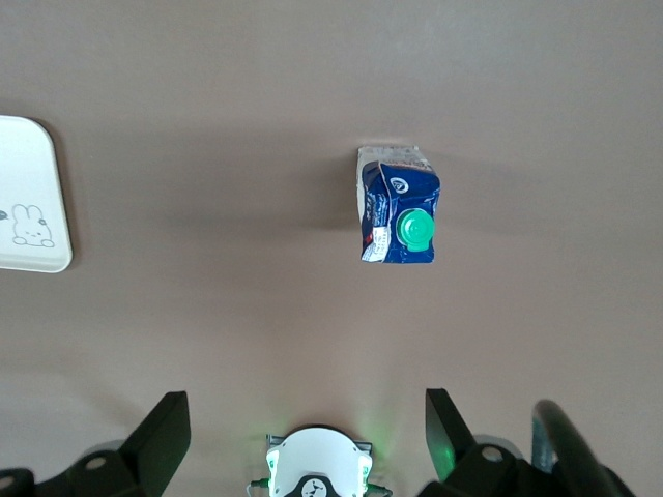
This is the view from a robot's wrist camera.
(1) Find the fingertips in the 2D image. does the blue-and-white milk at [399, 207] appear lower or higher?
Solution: In the 2D image, the blue-and-white milk at [399, 207] appears higher than the fingertips.
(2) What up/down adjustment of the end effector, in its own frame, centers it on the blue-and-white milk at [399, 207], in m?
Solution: Move 0.075 m up.
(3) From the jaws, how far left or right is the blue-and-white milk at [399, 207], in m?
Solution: About 0.069 m to the right.
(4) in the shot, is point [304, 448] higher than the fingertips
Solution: No.
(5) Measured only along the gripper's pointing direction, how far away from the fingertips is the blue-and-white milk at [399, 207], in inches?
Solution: Something like 7.5 in.
